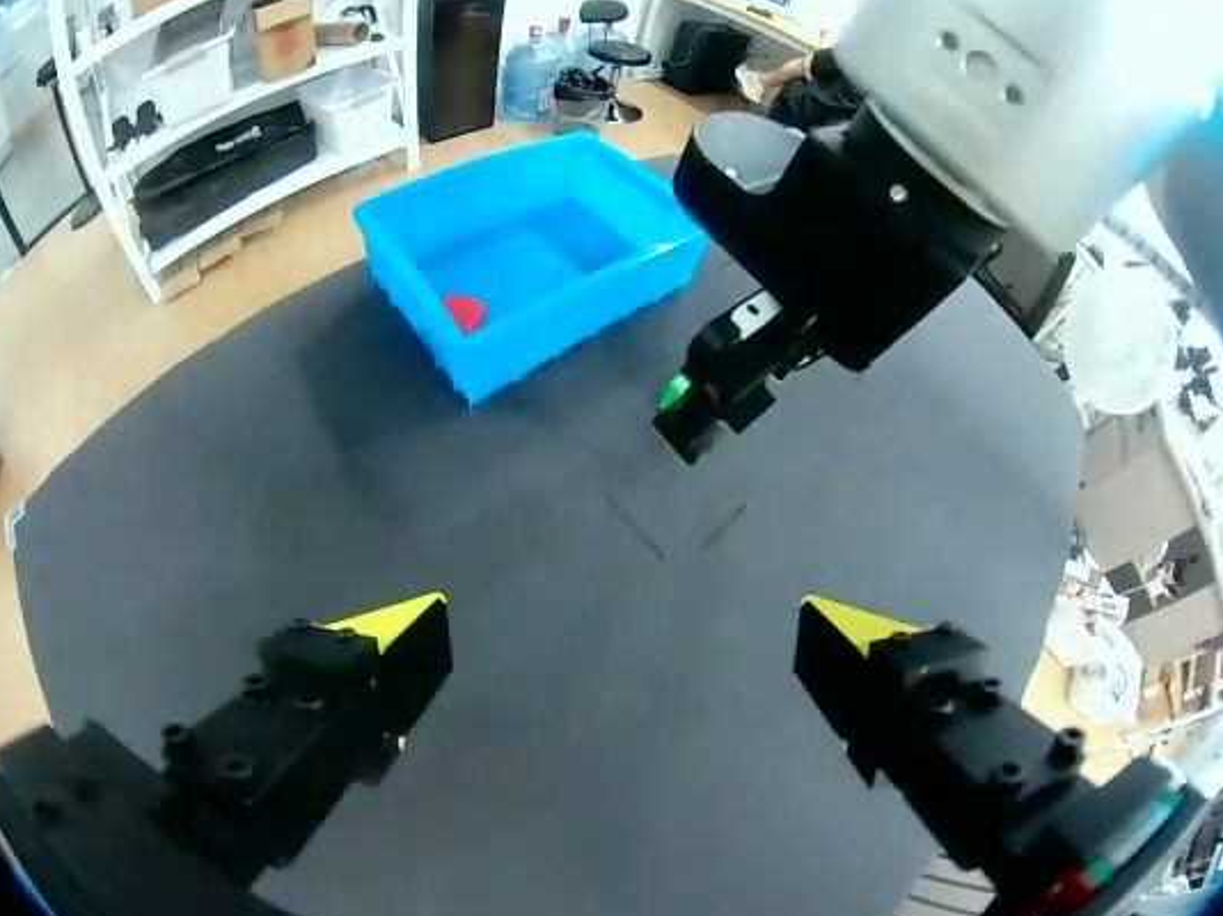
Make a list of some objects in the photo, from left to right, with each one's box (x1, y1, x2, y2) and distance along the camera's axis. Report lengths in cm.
white metal shelf: [147, 124, 408, 273], 137.2 cm
white storage box: [300, 66, 394, 153], 114.2 cm
blue plastic bin: [355, 135, 705, 405], 39.8 cm
red object: [442, 295, 486, 334], 29.9 cm
large water bottle: [499, 25, 561, 121], 161.4 cm

